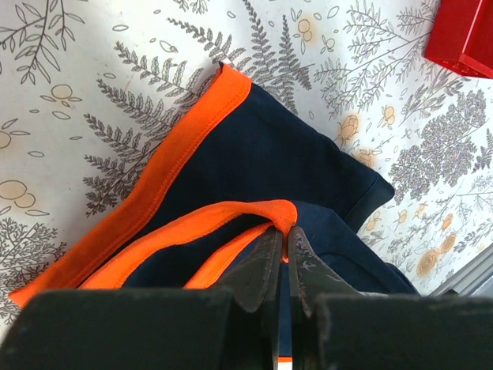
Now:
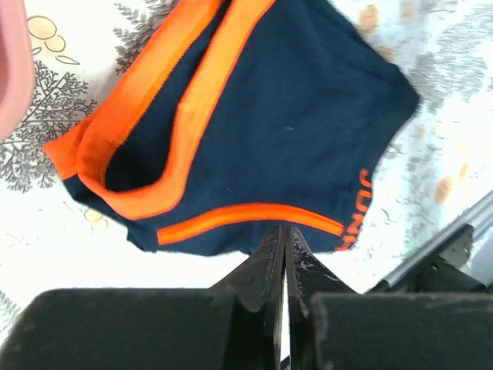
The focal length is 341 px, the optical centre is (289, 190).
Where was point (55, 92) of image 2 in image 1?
[24, 241]
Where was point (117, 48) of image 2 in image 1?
[87, 195]
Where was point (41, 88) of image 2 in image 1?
[10, 240]
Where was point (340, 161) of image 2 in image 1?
hidden
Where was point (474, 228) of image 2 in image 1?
[459, 293]
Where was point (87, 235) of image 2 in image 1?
hidden
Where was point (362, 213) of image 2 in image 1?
hidden
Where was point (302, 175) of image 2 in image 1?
hidden
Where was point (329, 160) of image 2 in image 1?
hidden
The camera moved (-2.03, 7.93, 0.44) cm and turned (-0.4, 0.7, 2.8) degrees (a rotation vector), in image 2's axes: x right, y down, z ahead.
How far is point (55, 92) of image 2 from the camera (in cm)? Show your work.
Match in image 1: (24, 241)
Lens distortion: small
Without the rotation = (24, 241) rotated by (0.4, -0.7, -2.8) degrees = (20, 252)
Parallax in y = 252 - 92 = 160 px
Pixels from centre = 252 - 190 = 62 px
Depth = (focal length × move down - pixels from centre × move ahead) / parallax = (341 × 7.93 - 62 × 0.44) / 160 = (2704.13 - 27.28) / 160 = 2676.85 / 160 = 16.7 cm
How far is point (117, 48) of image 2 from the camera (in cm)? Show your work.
Match in image 1: (87, 195)
Lens distortion: small
Without the rotation = (87, 195) rotated by (0.4, -0.7, -2.8) degrees = (82, 203)
Parallax in y = 203 - 48 = 155 px
Pixels from centre = 203 - 190 = 13 px
Depth = (focal length × move down - pixels from centre × move ahead) / parallax = (341 × 7.93 - 13 × 0.44) / 155 = (2704.13 - 5.72) / 155 = 2698.41 / 155 = 17.4 cm
